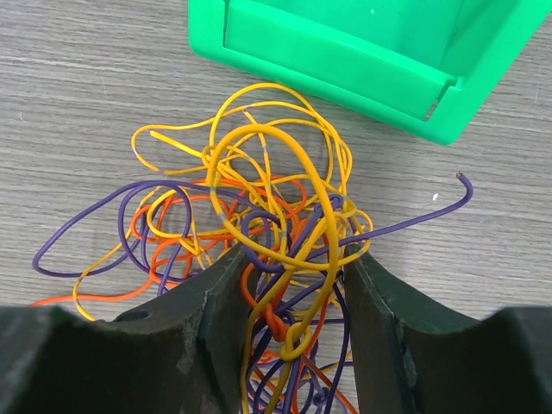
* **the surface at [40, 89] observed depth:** 19.5 centimetres.
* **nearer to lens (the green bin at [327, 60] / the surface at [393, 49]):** The green bin at [327, 60].
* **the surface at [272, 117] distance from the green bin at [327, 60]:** 4.8 centimetres.
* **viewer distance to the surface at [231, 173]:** 16.9 centimetres.
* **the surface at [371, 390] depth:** 8.3 centimetres.
